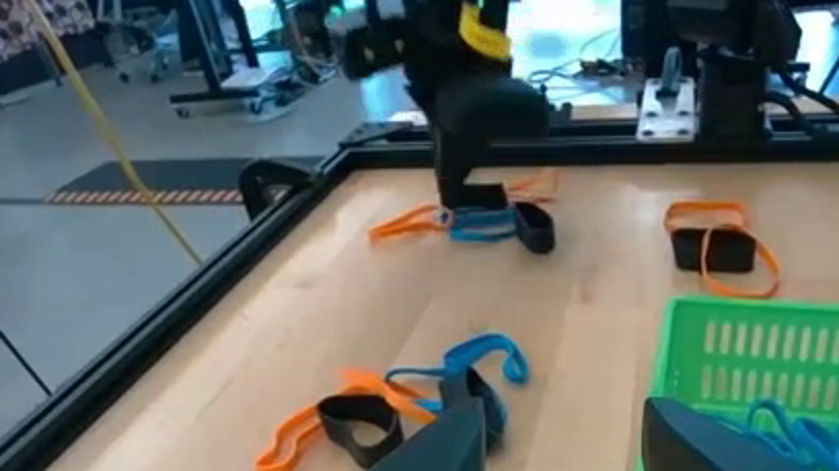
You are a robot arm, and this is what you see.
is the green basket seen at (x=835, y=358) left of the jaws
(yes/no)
No.
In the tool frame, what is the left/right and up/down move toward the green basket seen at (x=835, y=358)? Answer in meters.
Right by 0.141 m and down by 0.064 m.
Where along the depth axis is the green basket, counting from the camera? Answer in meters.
Around 0.306 m.
